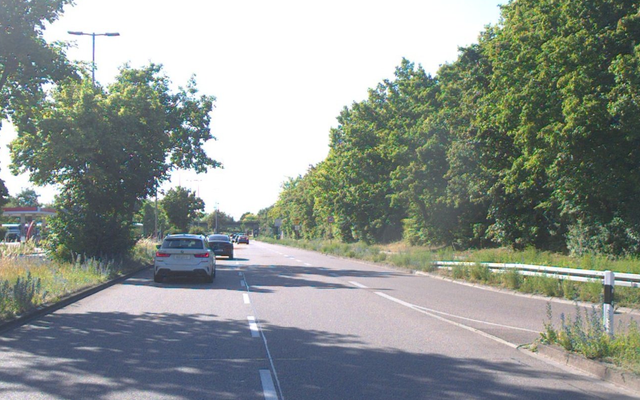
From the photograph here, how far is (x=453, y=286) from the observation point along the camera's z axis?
84.1 feet

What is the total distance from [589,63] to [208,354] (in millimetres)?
22945

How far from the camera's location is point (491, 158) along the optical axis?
3807 cm

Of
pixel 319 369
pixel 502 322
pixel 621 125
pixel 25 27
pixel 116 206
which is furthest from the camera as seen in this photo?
pixel 116 206

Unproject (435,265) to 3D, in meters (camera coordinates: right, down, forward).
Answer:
(4.69, 2.52, 32.73)

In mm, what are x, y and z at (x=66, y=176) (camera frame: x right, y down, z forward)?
(-10666, -938, 33952)

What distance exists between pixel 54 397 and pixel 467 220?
38887mm

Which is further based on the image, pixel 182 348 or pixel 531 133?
pixel 531 133

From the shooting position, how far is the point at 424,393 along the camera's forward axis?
7818 millimetres

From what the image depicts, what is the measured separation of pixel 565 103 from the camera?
92.2ft

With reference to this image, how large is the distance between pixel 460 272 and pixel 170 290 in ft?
38.2

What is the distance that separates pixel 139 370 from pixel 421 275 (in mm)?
23146

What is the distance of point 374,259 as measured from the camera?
43.8 metres

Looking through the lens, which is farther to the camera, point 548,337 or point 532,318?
point 532,318

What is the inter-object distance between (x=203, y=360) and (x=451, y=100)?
125 feet

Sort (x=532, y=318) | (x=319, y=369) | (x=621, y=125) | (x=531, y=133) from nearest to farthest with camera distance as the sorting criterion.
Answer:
(x=319, y=369), (x=532, y=318), (x=621, y=125), (x=531, y=133)

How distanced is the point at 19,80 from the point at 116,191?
14.1 meters

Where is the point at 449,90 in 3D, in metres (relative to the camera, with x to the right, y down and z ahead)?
(7.45, -6.02, 47.08)

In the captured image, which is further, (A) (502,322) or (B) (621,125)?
(B) (621,125)

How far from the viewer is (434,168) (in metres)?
46.9

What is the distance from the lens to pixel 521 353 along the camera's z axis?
10.6 m

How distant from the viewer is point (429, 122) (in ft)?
155

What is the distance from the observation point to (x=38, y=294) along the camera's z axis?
15173mm
